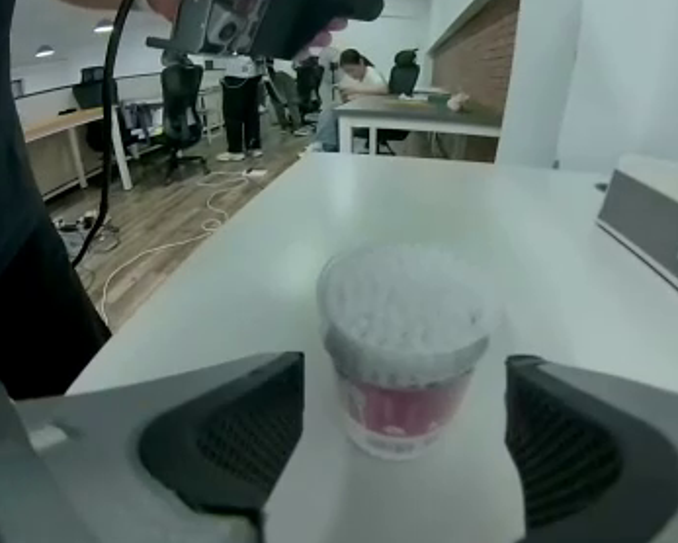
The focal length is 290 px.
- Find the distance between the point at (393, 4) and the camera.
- ~369.6 centimetres
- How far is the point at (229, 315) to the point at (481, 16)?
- ~244.0 centimetres
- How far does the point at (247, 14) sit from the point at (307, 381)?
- ~28.0 centimetres
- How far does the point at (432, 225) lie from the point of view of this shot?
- ~27.3 centimetres
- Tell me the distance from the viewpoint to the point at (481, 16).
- ~143.4 centimetres
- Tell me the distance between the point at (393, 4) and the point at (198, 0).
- ~563.5 centimetres
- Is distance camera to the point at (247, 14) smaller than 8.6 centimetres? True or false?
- false
